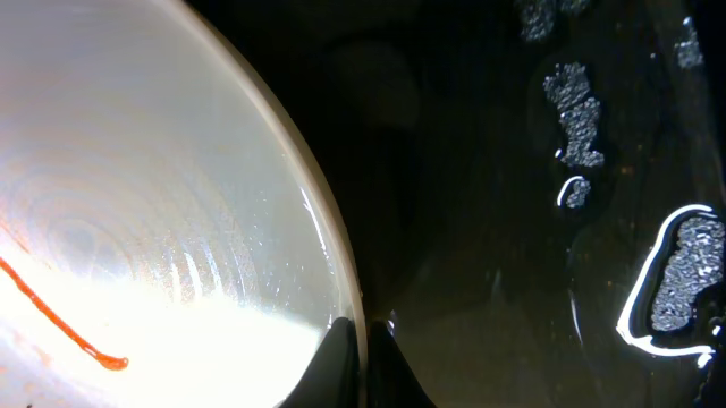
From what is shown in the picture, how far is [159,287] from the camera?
0.409ft

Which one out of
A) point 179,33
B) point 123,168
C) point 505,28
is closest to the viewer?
point 505,28

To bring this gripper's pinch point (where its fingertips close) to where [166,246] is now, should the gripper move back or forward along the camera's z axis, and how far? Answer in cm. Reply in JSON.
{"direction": "forward", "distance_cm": 2.4}

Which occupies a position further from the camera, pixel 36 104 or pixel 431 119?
pixel 36 104

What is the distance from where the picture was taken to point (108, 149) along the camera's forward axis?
0.112 metres

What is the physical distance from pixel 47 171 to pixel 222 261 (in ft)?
0.214

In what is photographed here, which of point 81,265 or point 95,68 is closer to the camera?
point 95,68

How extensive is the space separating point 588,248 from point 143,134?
4.78 inches

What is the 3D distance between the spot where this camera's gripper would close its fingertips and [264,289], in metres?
0.034

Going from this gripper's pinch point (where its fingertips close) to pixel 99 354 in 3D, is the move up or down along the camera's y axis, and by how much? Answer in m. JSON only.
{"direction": "down", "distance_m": 0.024}

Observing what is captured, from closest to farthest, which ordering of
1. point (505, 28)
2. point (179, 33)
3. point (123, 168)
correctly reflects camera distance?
point (505, 28) < point (179, 33) < point (123, 168)

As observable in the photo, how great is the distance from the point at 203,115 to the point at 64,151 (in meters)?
0.053

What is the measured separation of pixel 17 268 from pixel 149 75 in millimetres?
99

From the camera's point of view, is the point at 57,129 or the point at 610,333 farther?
the point at 57,129

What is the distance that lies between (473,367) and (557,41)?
83 millimetres

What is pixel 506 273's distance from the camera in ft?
0.286

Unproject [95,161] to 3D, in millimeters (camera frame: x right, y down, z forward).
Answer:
(-82, -13, 114)

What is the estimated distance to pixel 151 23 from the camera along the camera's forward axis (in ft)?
0.306

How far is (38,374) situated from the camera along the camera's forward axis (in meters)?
0.145

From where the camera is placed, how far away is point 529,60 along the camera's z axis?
0.225ft

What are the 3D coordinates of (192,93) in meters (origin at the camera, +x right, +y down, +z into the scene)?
(-0.045, -0.029, 0.098)

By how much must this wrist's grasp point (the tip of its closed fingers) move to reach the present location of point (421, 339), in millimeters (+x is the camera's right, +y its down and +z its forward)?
(18, 4, 9)

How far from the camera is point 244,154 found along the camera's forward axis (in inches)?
3.96

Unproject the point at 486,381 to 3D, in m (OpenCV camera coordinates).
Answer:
(0.035, 0.050, 0.102)

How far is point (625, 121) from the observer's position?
0.229 feet

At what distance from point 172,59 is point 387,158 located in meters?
0.063

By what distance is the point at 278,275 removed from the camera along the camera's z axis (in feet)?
0.358
